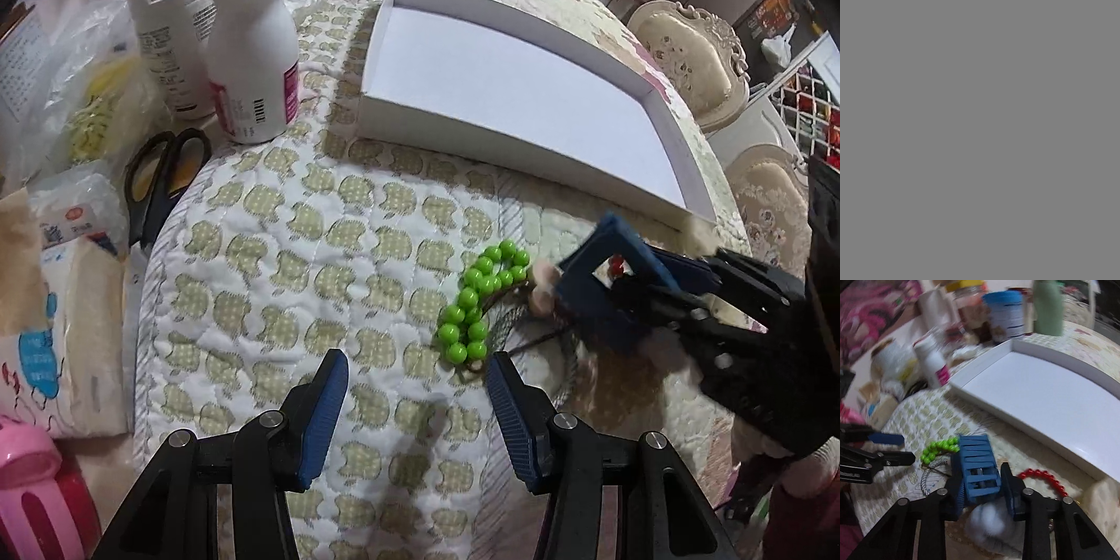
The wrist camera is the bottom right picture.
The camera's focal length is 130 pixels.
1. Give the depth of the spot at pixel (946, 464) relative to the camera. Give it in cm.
16.7
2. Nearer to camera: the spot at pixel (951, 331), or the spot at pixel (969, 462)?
spot at pixel (969, 462)
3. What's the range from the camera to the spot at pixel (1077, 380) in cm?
20.6
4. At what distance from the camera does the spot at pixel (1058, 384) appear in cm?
20.7
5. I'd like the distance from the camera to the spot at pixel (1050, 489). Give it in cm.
12.0
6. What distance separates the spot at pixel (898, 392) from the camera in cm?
26.9
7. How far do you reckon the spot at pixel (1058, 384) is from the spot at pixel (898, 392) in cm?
33.8
